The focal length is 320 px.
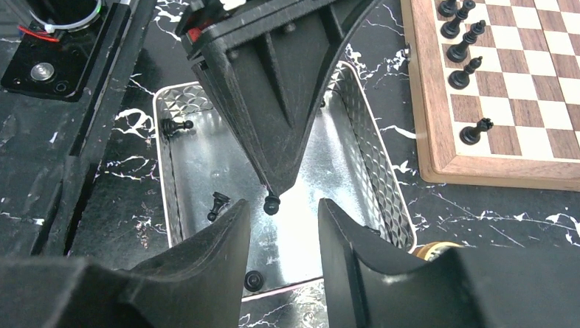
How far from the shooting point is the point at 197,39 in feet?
0.43

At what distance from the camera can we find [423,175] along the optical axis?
0.29 metres

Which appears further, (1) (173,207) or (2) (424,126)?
(2) (424,126)

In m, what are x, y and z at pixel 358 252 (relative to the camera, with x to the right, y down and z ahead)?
(0.017, 0.022, 0.081)

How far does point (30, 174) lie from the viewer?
27.3 centimetres

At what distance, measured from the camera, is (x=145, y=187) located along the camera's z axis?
0.903ft

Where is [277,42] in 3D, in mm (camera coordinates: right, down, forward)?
(-5, -53, 138)

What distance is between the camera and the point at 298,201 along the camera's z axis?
0.28 metres

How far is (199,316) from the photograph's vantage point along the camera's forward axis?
6.2 cm

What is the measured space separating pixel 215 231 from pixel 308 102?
0.280 ft

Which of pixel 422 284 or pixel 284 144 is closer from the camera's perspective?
pixel 422 284

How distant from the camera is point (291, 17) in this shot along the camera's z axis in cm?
13.0

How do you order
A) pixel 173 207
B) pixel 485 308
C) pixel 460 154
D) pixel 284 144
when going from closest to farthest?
pixel 485 308, pixel 284 144, pixel 173 207, pixel 460 154

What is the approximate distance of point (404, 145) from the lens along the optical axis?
311 mm

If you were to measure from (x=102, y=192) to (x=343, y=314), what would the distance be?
256 millimetres

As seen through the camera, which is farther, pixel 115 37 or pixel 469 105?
pixel 115 37

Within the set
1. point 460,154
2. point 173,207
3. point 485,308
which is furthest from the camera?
point 460,154

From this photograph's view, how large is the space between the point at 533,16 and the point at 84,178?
485mm

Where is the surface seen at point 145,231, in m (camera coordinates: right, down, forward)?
(-0.119, 0.055, 0.262)

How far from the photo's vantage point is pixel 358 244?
89 mm

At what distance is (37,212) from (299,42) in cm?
26.4

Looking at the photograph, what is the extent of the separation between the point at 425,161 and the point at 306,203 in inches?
4.61

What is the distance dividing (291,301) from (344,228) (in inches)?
6.97
